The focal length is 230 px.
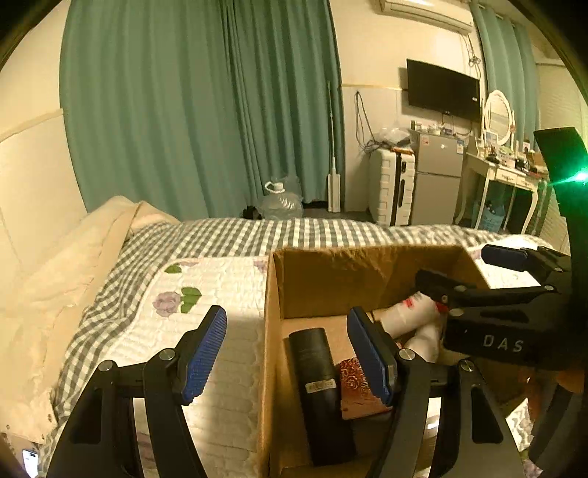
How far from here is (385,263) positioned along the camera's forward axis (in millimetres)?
211

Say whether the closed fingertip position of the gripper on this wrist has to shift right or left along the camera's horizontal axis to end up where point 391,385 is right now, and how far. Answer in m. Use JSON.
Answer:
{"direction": "right", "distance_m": 0.036}

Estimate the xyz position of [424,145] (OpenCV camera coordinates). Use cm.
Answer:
(96.8, -73.6, 123.6)

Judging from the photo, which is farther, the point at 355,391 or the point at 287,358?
the point at 287,358

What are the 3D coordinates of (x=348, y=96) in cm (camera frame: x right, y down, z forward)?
(52.1, -129.0, 150.7)

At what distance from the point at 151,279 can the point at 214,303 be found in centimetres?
12.7

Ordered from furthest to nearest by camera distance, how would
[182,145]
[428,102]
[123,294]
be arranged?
[428,102]
[182,145]
[123,294]

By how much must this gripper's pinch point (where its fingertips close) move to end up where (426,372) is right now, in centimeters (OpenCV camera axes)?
(5.0, 0.8, -7.1)

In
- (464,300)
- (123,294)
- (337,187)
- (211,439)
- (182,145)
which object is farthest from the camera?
(337,187)

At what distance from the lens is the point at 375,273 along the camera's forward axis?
8.62 inches

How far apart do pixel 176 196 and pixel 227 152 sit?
74.3 centimetres

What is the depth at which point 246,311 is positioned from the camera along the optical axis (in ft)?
0.896

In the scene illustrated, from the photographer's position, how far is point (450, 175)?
4.259 ft

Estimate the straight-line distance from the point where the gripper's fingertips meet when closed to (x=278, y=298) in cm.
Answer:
9.3

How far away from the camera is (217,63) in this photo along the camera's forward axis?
1.282m

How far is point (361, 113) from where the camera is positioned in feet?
5.109

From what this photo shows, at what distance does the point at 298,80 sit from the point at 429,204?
1486mm

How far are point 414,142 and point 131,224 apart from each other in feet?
5.548

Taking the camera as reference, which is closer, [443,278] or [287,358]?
[443,278]

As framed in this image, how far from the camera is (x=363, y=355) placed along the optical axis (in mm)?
86

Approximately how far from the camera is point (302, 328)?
0.251 m

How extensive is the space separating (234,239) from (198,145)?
1.201m

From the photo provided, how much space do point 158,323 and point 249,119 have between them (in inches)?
78.89

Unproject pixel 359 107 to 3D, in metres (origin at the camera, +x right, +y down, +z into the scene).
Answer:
(0.619, -1.195, 1.532)

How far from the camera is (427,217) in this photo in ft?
4.979

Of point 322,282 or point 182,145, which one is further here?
point 182,145

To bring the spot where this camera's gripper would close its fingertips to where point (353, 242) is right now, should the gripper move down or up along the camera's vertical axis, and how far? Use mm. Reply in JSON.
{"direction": "up", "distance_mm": 49}
